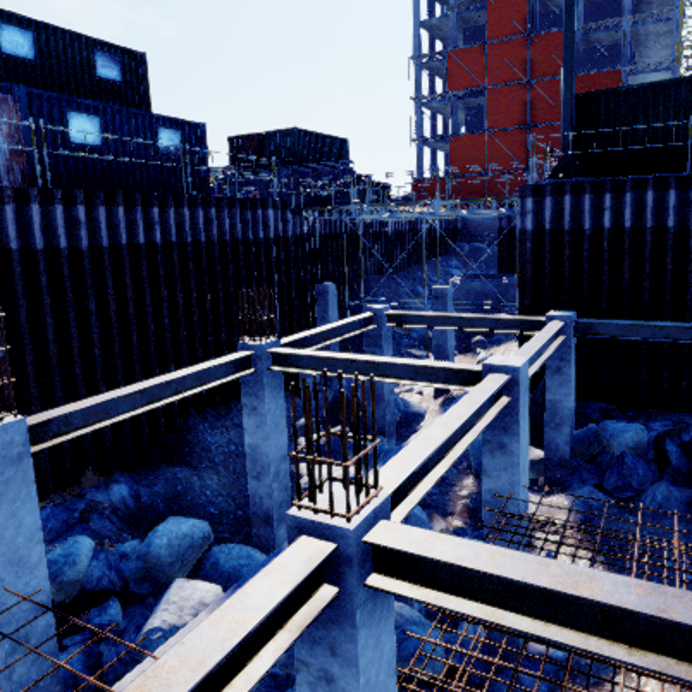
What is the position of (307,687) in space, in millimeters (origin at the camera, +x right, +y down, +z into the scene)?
(-284, 2733, 4657)

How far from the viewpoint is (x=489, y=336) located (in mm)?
24896

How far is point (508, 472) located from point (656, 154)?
10.7m

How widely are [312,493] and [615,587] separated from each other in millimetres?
2170

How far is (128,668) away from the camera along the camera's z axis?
8538mm

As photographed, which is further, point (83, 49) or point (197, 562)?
point (83, 49)

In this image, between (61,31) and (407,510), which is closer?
(407,510)

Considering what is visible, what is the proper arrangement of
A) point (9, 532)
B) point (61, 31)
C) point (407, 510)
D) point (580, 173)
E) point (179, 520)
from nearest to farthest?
1. point (407, 510)
2. point (9, 532)
3. point (179, 520)
4. point (580, 173)
5. point (61, 31)

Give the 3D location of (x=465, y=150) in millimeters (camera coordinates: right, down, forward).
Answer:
(11926, -19322, 52295)

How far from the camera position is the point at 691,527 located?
1078 cm

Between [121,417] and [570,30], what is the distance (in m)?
14.3

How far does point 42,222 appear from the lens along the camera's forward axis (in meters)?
12.0

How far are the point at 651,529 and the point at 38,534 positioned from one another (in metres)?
10.7

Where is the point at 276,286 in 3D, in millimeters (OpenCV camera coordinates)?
(-2247, -2044, 18606)

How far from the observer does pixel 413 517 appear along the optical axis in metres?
12.1

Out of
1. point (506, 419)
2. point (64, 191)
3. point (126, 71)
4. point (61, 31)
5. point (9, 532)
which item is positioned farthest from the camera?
point (126, 71)

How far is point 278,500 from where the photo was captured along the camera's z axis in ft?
38.3

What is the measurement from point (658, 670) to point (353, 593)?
203 centimetres

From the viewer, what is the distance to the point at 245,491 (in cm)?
1433

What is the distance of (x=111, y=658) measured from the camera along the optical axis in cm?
857

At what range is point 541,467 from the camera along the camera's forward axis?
541 inches

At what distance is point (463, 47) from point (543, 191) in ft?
145

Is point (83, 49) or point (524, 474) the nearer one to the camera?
point (524, 474)
